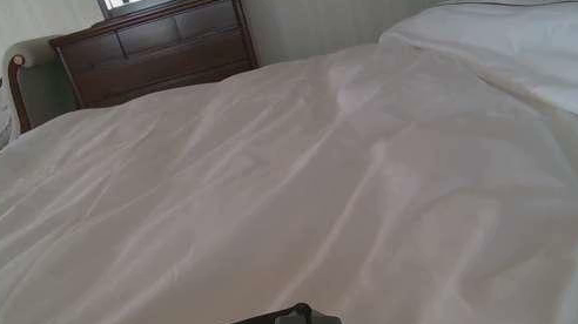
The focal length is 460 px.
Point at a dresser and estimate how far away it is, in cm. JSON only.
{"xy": [188, 41], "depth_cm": 268.2}
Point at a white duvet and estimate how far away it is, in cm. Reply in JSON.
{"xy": [389, 186], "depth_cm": 47.3}
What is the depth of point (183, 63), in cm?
273.4
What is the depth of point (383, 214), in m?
0.434
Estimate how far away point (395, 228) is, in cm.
40.7
